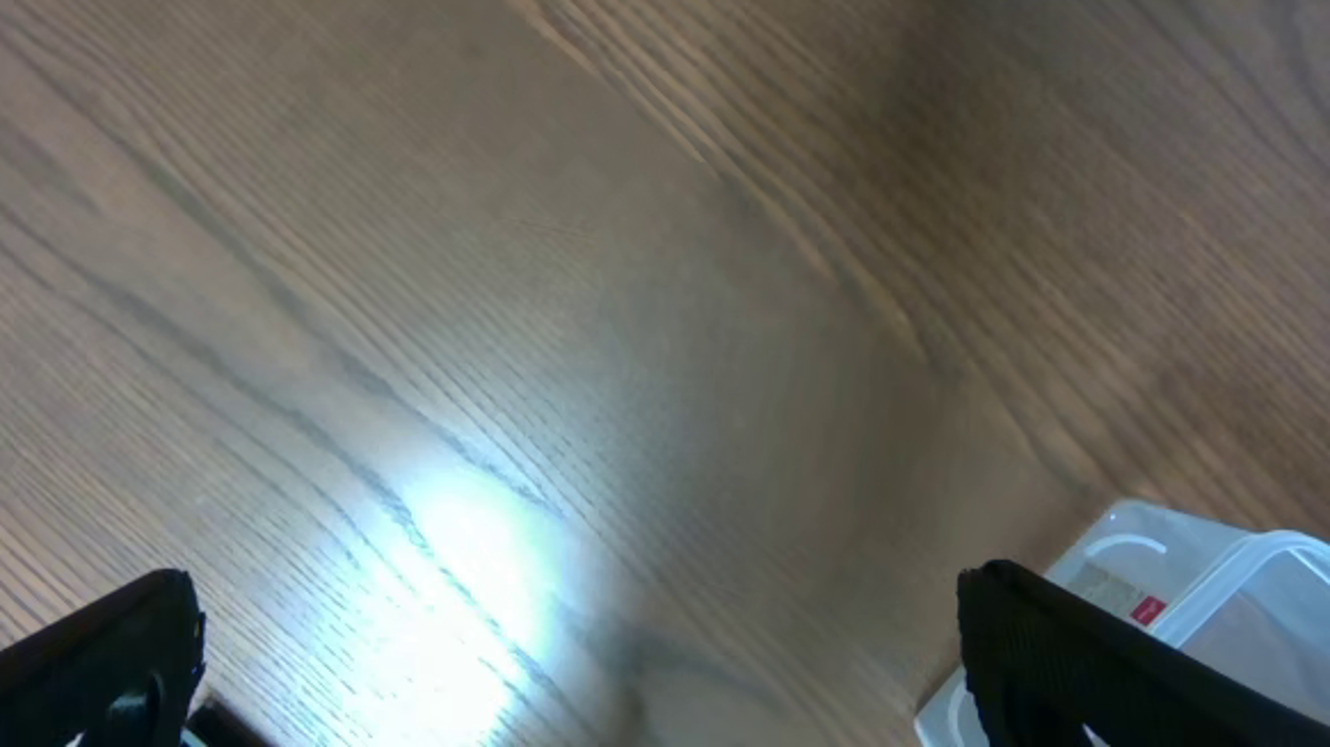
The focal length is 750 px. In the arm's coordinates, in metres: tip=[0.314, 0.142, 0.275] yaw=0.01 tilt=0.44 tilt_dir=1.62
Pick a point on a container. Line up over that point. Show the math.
Container: at (1221, 585)
Going straight down, the gripper lands at: (612, 395)
Offset right in the picture ≈ 0.230 m
Offset up in the picture ≈ -0.060 m
Picture right, in the arm's axes = (cos(yaw), sin(yaw)) = (cos(0.01), sin(0.01)) = (1.000, 0.010)
Picture up, in the arm's axes = (-sin(yaw), cos(yaw)) = (-0.010, 1.000)
Move = offset right * picture right + offset up * picture up = 0.230 * (1.000, 0.010) + (-0.060) * (-0.010, 1.000) = (0.231, -0.058) m
New position = tip + move = (0.314, 0.142) + (0.231, -0.058) = (0.545, 0.084) m
Length of the move = sqrt(0.231^2 + (-0.058)^2) = 0.238 m
Lined up before the move (within 0.02 m)? 0.238 >= 0.02, so no
